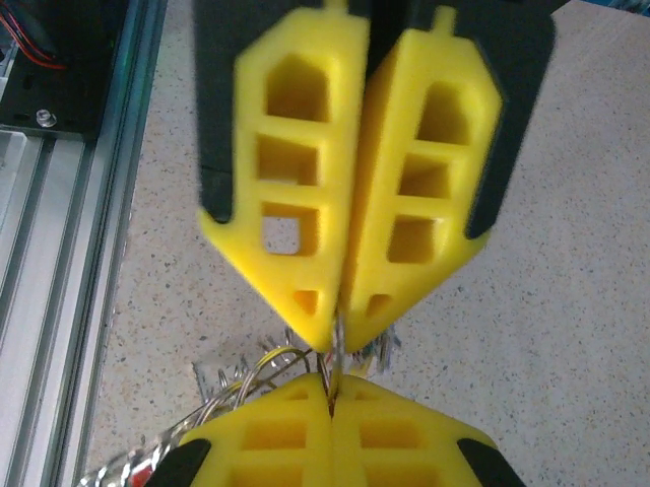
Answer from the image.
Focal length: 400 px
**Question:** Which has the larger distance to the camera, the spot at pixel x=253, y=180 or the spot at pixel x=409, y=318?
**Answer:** The spot at pixel x=409, y=318

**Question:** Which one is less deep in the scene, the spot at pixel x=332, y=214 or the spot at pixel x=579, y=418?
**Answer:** The spot at pixel x=332, y=214

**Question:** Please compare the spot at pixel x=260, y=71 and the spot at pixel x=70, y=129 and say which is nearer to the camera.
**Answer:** The spot at pixel x=260, y=71

